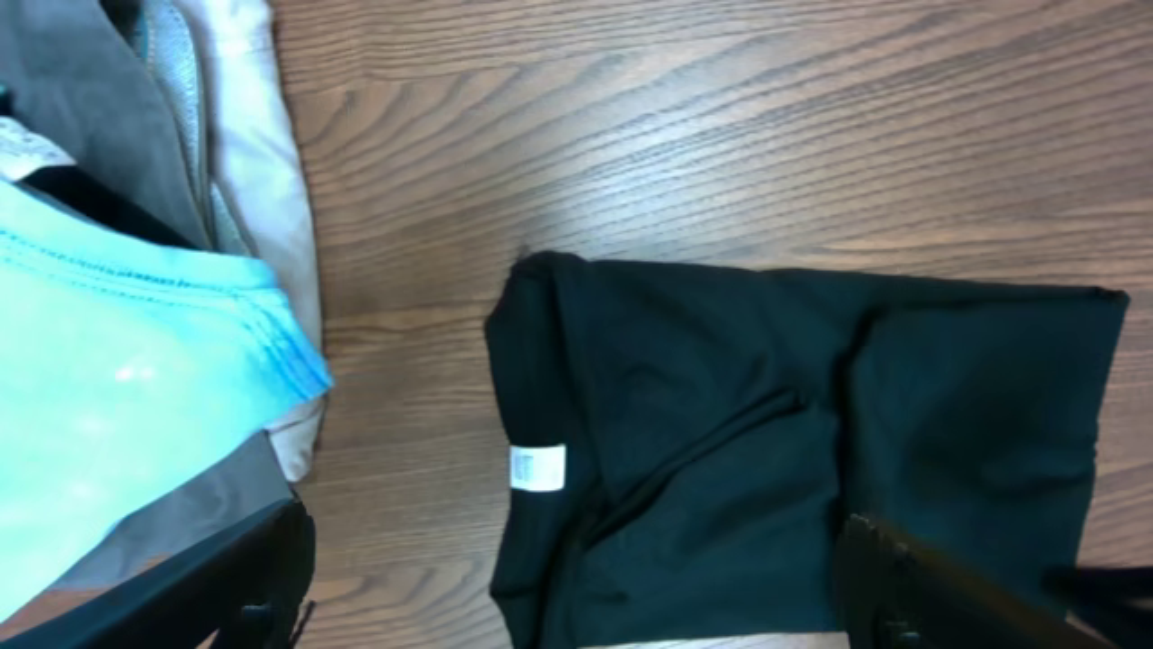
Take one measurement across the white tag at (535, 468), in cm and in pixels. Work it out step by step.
Actual size ≈ 3.2 cm
Edges: (510, 468), (564, 468)
Size in the image = 564 − 510 = 54 px
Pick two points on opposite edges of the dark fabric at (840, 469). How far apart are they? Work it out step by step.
Actual size ≈ 31.2 cm
Edges: (569, 452), (1090, 486)
Size in the image = √((1090 − 569)² + (486 − 452)²) = 522 px
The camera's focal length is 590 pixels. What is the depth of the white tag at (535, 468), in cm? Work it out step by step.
Depth = focal length × actual size ÷ size in the image = 590 × 3.2 ÷ 54 = 35.0 cm
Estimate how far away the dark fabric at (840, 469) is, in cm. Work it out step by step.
Depth = focal length × actual size ÷ size in the image = 590 × 31.2 ÷ 522 = 35.3 cm
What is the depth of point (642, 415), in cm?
33.3
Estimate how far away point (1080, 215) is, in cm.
34.3
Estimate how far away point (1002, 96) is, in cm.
33.0
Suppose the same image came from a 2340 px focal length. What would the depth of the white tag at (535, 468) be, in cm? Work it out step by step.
Depth = focal length × actual size ÷ size in the image = 2340 × 3.2 ÷ 54 = 138.7 cm
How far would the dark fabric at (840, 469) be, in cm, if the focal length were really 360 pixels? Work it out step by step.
Depth = focal length × actual size ÷ size in the image = 360 × 31.2 ÷ 522 = 21.5 cm
